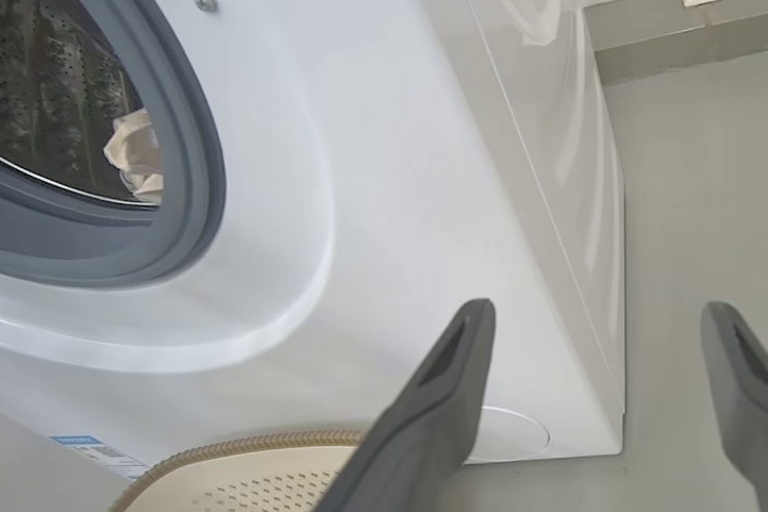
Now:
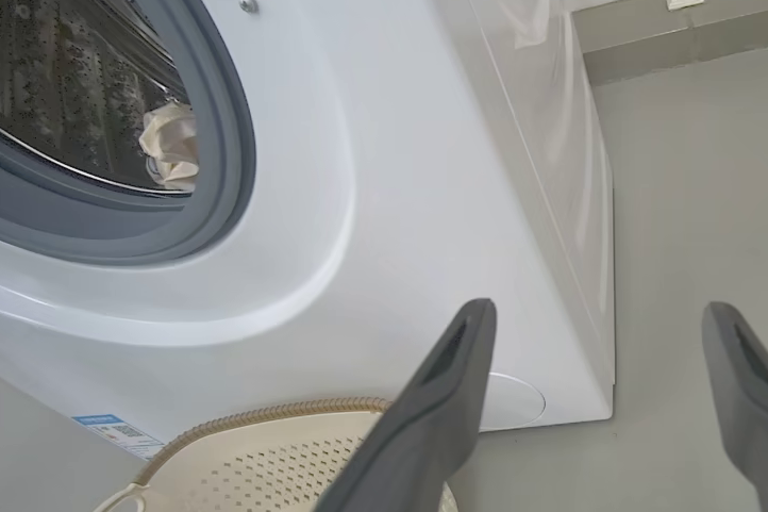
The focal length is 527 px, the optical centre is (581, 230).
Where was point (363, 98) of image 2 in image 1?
[339, 112]
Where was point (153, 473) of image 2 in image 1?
[127, 505]
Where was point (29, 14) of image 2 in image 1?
[5, 7]
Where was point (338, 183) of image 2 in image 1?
[317, 205]
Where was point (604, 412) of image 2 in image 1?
[613, 447]
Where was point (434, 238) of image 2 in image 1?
[425, 268]
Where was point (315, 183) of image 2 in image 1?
[292, 204]
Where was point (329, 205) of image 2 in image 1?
[308, 229]
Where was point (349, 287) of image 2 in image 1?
[332, 317]
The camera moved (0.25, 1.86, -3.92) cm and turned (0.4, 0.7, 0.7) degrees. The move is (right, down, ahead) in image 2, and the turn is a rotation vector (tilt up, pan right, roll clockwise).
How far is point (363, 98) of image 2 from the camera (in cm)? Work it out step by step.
In image 1: (339, 112)
Lens distortion: small
With the camera's turn undone = (339, 112) rotated by (-0.4, -0.7, -0.7) degrees = (330, 118)
Parallax in x = 330 − 363 = -33 px
Pixels from centre = 330 − 581 = -251 px
Depth = (focal length × move right − pixels from centre × move ahead) / parallax = (527 × 0.25 − (-251) × (-3.92)) / (-33) = (131.75 − 983.92) / (-33) = -852.17 / (-33) = 25.8 cm
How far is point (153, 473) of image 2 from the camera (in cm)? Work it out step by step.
In image 1: (127, 505)
Lens distortion: too large to triangulate
Depth ≈ 44.3 cm
